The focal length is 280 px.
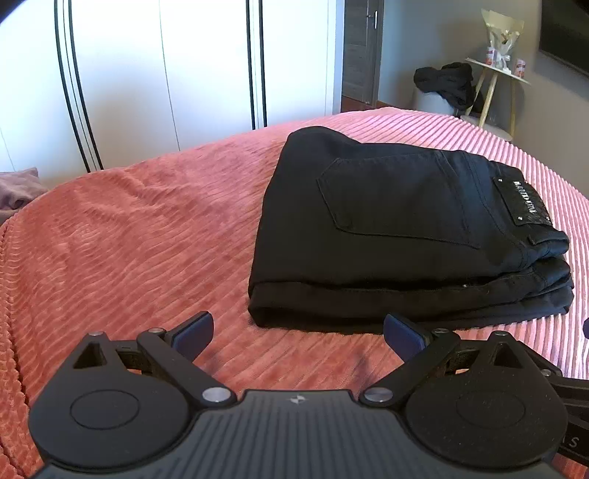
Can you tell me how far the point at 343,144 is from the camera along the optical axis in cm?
29.5

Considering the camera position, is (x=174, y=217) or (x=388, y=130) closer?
(x=174, y=217)

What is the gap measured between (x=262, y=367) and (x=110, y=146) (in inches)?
45.66

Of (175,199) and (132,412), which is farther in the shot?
(175,199)

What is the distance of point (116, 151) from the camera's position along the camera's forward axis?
915 mm

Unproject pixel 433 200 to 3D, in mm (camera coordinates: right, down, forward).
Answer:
(129, -48, 238)

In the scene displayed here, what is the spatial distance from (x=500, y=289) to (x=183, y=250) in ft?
0.94

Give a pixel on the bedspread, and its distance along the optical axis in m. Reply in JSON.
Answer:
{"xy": [129, 228], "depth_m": 0.270}

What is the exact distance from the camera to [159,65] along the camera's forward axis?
31.45 inches

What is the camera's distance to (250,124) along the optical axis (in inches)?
46.92

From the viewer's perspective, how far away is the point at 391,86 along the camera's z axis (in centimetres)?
211.7

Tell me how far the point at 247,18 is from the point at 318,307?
1.25m

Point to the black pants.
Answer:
(368, 221)

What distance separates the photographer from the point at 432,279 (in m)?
0.19

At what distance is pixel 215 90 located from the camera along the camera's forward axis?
1.00m

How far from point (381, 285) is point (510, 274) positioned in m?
0.13

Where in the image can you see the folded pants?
(398, 228)

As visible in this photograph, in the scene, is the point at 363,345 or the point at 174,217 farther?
the point at 174,217

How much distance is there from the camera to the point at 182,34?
764 millimetres

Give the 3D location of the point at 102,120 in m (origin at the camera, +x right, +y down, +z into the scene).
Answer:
(-0.787, -0.524, 0.800)
